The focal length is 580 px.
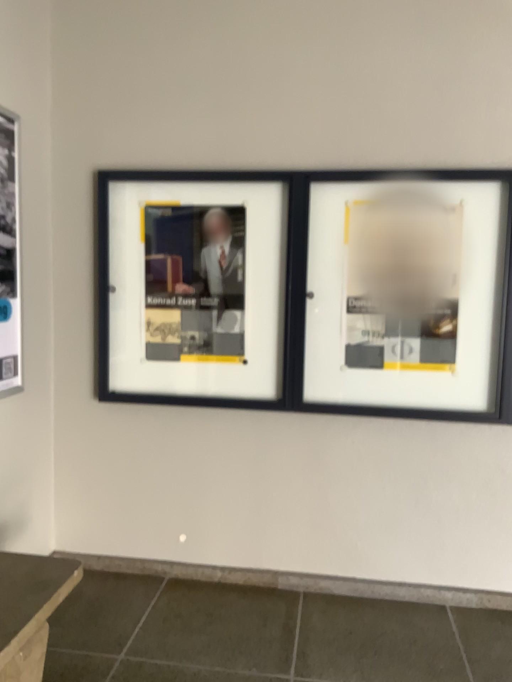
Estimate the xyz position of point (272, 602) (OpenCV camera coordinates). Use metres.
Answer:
(0.07, 1.21, 2.66)

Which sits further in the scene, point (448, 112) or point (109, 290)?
point (109, 290)

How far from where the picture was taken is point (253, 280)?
2750mm

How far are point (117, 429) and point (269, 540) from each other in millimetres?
940

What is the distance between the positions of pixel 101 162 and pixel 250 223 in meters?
0.79

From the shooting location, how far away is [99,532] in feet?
9.75

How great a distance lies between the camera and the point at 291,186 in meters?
2.64

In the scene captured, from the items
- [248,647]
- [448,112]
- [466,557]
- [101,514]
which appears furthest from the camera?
[101,514]

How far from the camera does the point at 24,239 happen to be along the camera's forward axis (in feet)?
8.46

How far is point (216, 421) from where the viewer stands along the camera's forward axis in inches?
112

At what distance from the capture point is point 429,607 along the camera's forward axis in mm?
2641

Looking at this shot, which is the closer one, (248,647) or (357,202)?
(248,647)

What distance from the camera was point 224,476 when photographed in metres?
2.86

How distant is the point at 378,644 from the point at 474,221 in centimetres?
186

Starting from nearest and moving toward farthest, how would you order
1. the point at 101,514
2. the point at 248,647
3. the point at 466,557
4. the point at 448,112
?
the point at 248,647 → the point at 448,112 → the point at 466,557 → the point at 101,514

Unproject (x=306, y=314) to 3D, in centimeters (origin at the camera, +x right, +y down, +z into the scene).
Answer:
(23, -11, 267)

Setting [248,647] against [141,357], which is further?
[141,357]

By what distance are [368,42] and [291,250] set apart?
3.22 ft

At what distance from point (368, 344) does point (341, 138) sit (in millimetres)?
947

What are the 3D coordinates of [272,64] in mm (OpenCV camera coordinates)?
(68, -1260, 2645)

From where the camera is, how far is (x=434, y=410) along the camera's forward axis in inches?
106

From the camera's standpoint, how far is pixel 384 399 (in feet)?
8.90

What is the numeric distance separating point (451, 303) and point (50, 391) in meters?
1.99
